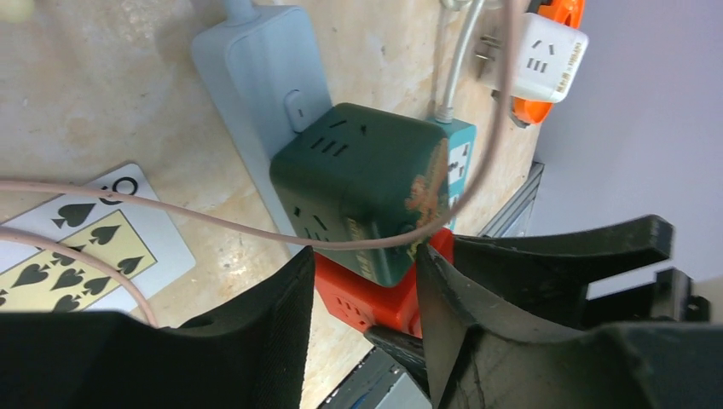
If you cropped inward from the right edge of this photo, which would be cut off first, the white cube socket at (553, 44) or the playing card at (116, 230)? The white cube socket
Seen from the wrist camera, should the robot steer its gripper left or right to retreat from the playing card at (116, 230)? Right
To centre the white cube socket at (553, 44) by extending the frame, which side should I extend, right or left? Right
